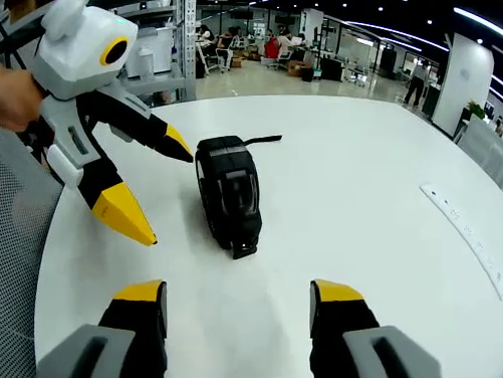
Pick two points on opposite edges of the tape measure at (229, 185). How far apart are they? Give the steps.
Actual size: about 9.9 cm
Edges: (217, 242), (240, 138)
Size in the image = sqrt((240 - 217)^2 + (242 - 138)^2) = 107 px
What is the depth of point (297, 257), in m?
0.191
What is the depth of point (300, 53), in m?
4.073
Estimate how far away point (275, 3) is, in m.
4.525
